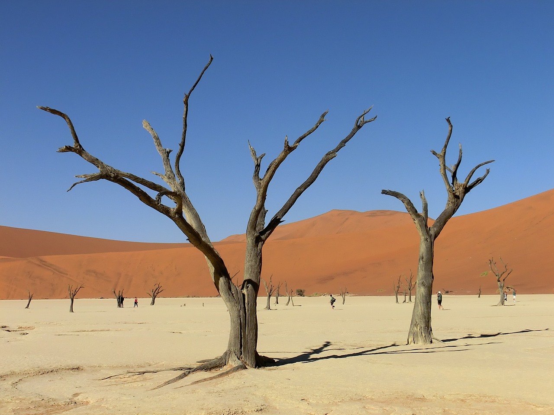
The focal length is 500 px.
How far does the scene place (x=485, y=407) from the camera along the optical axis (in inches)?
242

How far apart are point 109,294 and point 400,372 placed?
216ft

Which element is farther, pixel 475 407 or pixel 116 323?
pixel 116 323

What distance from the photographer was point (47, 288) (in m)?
68.8

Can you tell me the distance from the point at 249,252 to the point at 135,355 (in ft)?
15.7

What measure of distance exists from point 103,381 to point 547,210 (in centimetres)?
6614

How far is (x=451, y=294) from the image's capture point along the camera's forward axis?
156 ft

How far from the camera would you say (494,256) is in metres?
55.1

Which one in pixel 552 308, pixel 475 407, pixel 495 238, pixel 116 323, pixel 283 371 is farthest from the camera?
pixel 495 238

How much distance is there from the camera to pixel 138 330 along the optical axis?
19172 millimetres

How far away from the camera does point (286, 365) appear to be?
986cm

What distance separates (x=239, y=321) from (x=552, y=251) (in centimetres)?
5191

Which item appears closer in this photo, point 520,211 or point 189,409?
point 189,409

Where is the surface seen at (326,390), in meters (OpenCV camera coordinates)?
(0.73, 2.70, 7.34)

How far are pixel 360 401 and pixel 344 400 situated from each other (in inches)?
9.3

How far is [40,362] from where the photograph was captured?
11125 millimetres

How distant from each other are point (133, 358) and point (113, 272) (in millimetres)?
69833

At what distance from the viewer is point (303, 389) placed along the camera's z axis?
24.2ft

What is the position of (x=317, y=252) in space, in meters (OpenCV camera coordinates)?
(6.51, 7.27, 79.88)

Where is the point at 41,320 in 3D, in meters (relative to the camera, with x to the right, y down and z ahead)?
(-11.60, 5.58, 24.48)

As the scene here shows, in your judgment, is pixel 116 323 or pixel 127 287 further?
pixel 127 287

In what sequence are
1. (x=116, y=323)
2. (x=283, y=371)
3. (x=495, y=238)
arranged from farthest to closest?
1. (x=495, y=238)
2. (x=116, y=323)
3. (x=283, y=371)

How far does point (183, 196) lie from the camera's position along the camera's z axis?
961 cm
